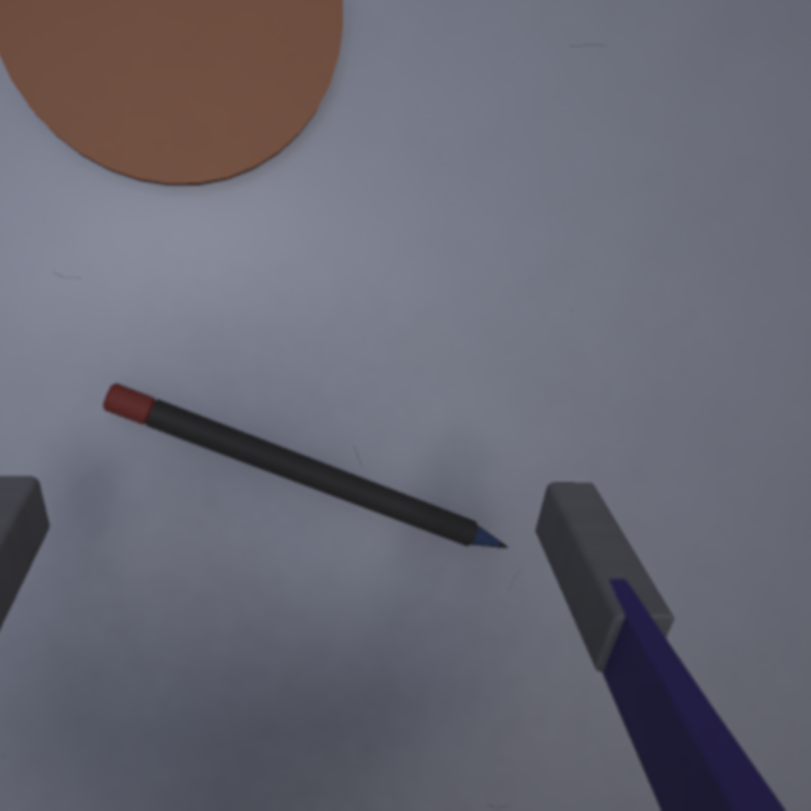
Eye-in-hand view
How far is the coaster near <171, 78> displaced sideways from the gripper fingers?
A) left 4 centimeters
B) right 4 centimeters
=> A)
how far to strafe and how far to raise or lower to aim at the surface at <161, 747>
A) left 5 centimeters / down 12 centimeters
B) right 5 centimeters / up 12 centimeters
C) right 5 centimeters / down 12 centimeters
D) left 5 centimeters / up 12 centimeters
=> A)
Please estimate how far the pen near <294, 467> lies ahead of the gripper tips along its pointing axis.
A) 2 centimeters
B) 5 centimeters
C) 3 centimeters
D) 1 centimeter
=> B)
